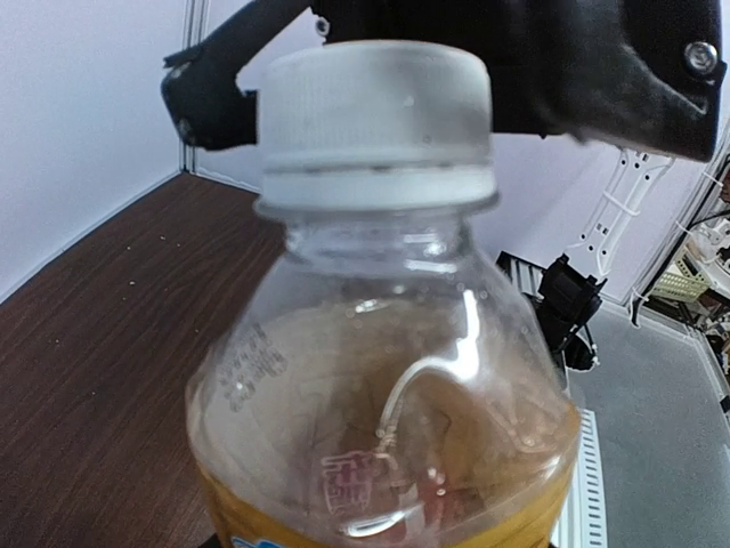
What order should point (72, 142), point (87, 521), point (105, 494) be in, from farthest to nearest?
1. point (72, 142)
2. point (105, 494)
3. point (87, 521)

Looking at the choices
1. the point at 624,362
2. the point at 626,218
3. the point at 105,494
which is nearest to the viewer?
the point at 105,494

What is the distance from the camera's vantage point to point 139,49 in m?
0.49

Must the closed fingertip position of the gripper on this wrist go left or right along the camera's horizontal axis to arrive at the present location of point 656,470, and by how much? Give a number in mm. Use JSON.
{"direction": "right", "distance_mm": 396}

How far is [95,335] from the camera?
38.2cm

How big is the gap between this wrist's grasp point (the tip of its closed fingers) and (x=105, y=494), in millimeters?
327

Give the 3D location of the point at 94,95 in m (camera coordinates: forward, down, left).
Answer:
(0.447, -0.303, 0.447)

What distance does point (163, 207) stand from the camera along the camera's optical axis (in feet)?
2.02

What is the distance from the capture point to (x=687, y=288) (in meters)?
0.78

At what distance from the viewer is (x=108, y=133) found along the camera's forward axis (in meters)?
0.51

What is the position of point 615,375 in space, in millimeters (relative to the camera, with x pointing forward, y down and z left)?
(535, 146, -395)

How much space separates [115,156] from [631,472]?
94.7 centimetres

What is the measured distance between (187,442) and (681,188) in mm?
846

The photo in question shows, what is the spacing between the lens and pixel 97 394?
0.33 m

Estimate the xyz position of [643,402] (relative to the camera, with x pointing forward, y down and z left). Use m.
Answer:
(0.500, 0.189, -0.437)

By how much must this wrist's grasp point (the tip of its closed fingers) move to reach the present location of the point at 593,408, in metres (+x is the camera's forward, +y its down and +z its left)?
(0.378, 0.122, -0.313)

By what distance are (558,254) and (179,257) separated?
27.23 inches

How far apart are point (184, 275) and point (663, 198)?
0.82m

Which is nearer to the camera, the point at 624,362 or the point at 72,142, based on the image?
the point at 72,142

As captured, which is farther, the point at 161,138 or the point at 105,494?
the point at 161,138

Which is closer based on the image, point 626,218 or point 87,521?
point 87,521

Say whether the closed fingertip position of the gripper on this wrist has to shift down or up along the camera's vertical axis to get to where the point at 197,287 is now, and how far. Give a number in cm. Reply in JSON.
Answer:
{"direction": "up", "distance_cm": 5.1}

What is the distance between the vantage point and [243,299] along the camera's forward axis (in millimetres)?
497

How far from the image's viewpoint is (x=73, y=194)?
0.48m

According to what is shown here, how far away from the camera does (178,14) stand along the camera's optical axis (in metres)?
0.54

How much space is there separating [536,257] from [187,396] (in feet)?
2.19

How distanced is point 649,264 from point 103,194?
1.05 m
